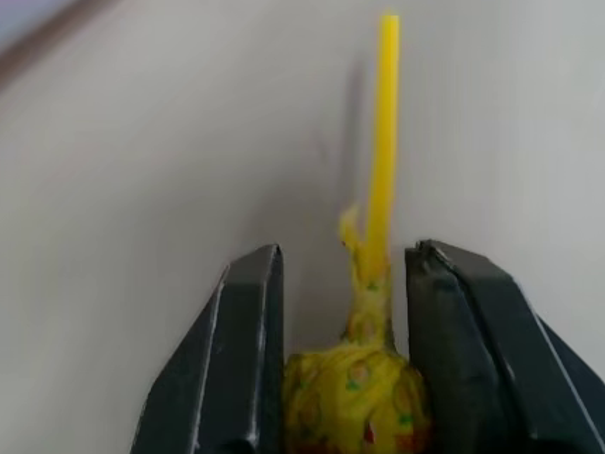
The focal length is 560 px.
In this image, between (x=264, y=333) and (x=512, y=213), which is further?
(x=512, y=213)

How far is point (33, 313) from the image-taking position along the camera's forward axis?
3.68 inches

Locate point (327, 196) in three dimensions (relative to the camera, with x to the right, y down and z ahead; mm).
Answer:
(5, -6, 111)

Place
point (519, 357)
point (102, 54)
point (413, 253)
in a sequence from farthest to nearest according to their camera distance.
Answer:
point (102, 54), point (413, 253), point (519, 357)

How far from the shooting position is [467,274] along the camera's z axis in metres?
0.075

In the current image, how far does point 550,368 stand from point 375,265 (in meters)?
0.036

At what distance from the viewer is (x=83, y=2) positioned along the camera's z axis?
13.4 cm

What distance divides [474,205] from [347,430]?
0.192ft

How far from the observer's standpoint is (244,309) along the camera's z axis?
73 mm

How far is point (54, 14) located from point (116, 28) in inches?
0.61

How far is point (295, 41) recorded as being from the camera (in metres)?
0.133

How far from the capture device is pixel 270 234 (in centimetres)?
10.6

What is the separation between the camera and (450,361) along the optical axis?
6.8cm

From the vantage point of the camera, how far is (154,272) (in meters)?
0.100

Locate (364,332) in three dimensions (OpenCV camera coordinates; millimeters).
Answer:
(9, 16, 84)

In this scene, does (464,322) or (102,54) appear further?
(102,54)

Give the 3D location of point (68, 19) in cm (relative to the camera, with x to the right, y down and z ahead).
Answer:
(-5.6, -5.0, 13.1)

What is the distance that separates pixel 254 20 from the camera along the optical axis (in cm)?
13.6

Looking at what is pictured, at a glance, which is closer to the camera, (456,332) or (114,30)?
(456,332)

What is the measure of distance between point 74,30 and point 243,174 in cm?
5.8

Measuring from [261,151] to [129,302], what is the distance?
41 mm

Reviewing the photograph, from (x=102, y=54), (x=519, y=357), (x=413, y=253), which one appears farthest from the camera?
(x=102, y=54)
